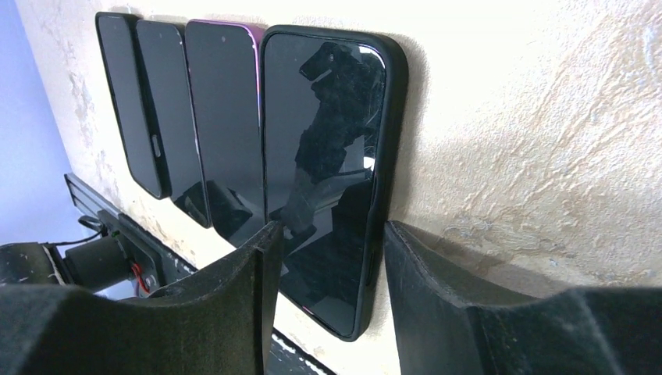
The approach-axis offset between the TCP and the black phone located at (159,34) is 13 centimeters.
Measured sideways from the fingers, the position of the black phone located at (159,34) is 11 centimeters to the left.
